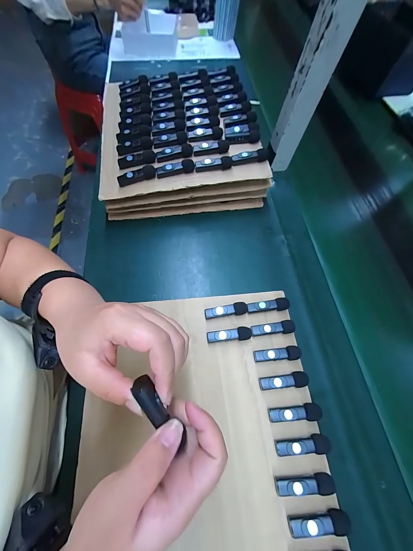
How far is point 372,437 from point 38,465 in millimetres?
403

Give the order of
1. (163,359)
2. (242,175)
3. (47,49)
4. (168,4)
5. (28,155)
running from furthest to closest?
1. (28,155)
2. (47,49)
3. (168,4)
4. (242,175)
5. (163,359)

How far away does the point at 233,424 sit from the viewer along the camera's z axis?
271 millimetres

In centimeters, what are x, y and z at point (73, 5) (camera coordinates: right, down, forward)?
(-39.9, -80.8, 63.7)

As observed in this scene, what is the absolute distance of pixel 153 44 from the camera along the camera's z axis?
0.650 meters

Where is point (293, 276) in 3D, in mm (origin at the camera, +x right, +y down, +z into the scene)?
(147, 1, 358)

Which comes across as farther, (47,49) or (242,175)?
(47,49)

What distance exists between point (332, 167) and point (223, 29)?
1.789ft

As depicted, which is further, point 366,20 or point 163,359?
point 366,20

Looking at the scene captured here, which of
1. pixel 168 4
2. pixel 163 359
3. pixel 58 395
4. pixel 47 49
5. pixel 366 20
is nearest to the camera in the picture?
pixel 163 359

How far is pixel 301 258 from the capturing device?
1.221 ft

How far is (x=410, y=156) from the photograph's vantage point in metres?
0.589

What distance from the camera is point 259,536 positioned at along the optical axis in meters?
0.228

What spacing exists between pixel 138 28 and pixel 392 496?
1.129m

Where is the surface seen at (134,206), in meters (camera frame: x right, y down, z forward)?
(-0.128, -0.122, 0.379)

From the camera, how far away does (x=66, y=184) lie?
1.338 m

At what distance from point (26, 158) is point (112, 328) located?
72.68 inches

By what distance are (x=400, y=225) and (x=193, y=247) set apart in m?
0.645

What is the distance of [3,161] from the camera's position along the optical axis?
1399mm

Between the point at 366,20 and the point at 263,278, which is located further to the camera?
the point at 366,20

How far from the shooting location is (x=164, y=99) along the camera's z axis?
429 millimetres

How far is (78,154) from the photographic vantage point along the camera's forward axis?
1.330 meters

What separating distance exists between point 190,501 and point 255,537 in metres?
0.178
